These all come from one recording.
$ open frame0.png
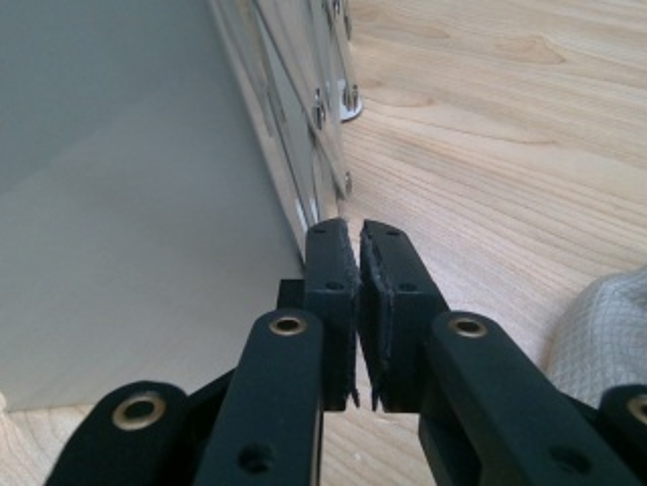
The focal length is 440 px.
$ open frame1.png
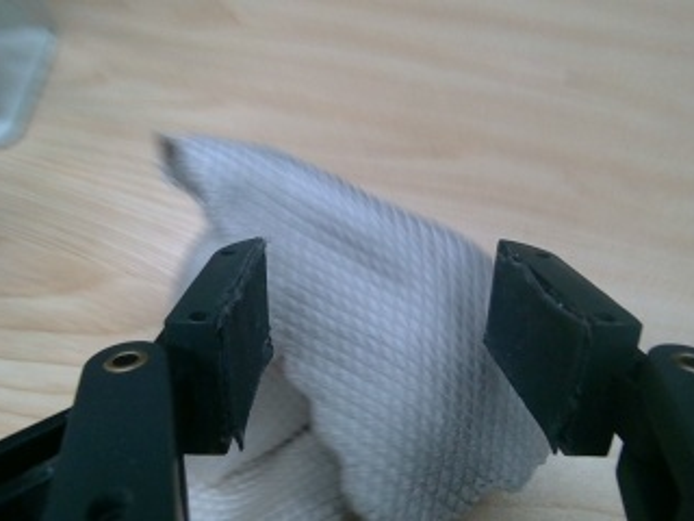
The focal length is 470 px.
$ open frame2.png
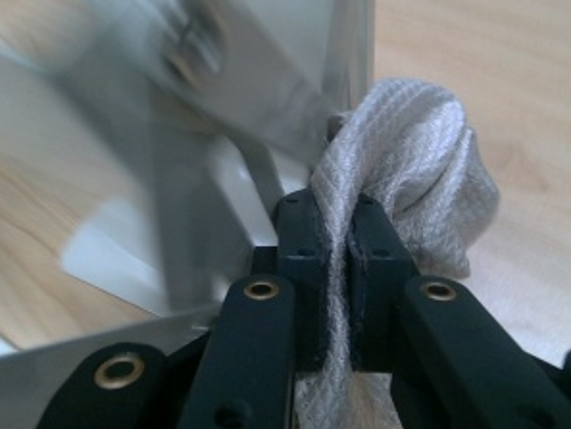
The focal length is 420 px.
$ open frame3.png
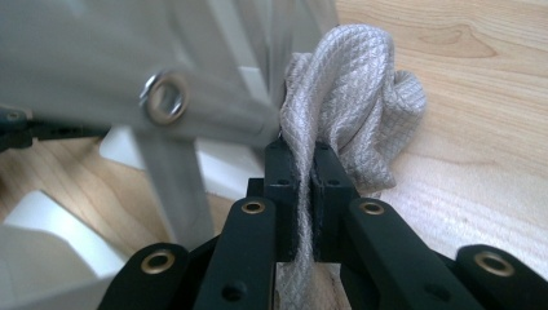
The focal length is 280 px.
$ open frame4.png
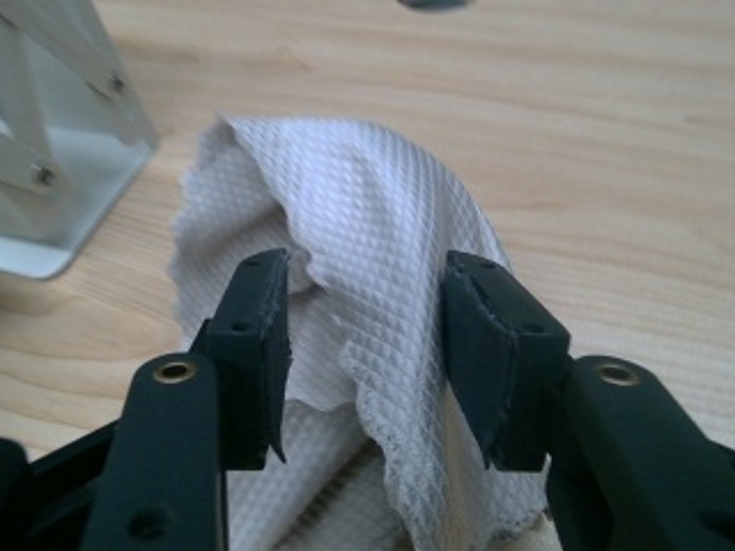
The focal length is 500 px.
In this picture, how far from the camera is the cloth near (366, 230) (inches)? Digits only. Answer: 3.9
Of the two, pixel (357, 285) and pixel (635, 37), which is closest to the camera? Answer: pixel (357, 285)
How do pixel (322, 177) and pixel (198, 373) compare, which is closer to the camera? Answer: pixel (198, 373)
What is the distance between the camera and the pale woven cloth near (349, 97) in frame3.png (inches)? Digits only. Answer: 4.2
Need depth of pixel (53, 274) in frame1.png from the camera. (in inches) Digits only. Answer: 7.0
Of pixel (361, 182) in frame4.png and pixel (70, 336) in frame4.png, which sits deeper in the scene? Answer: pixel (70, 336) in frame4.png
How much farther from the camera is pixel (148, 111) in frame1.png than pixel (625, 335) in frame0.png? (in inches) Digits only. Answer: 3.2
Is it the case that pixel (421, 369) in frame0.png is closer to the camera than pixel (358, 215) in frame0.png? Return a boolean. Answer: True
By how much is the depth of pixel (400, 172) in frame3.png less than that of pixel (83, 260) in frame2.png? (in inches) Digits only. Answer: 3.4
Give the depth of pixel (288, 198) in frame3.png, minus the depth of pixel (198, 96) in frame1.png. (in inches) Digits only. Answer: -5.7
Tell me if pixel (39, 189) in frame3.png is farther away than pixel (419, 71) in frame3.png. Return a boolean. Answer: True
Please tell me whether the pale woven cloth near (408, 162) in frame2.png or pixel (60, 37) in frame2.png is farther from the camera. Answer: pixel (60, 37) in frame2.png
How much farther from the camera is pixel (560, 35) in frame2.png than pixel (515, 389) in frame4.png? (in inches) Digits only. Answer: 5.8
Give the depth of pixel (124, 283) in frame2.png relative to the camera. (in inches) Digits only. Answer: 7.9
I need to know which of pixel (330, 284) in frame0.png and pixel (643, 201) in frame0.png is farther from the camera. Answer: pixel (643, 201) in frame0.png
